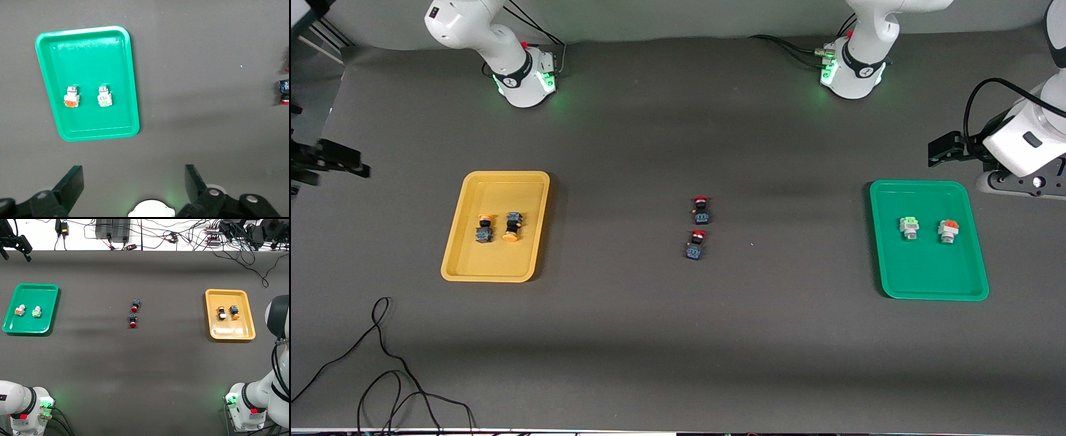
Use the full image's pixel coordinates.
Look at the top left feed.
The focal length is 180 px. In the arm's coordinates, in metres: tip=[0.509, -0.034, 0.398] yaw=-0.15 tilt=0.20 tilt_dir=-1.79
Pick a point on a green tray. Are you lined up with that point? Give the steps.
Green tray: pixel (86, 54)
Going straight down, the gripper lands at: (143, 93)
Error right in the image ≈ -0.168 m
Error up in the image ≈ 0.123 m
Image right, in the arm's axes = (cos(yaw), sin(yaw)) = (cos(-0.15), sin(-0.15)) = (0.989, -0.149)
Image up, in the arm's axes = (-sin(yaw), cos(yaw)) = (0.149, 0.989)
Move = error right * image right + error up * image up = -0.168 * (0.989, -0.149) + 0.123 * (0.149, 0.989) = (-0.148, 0.147) m
Goal = tip + move = (0.509, -0.034) + (-0.148, 0.147) = (0.361, 0.113) m
Distance to move = sqrt((-0.148)^2 + 0.147^2) = 0.209 m
Lined up (within 0.02 m)? 0.209 >= 0.02, so no
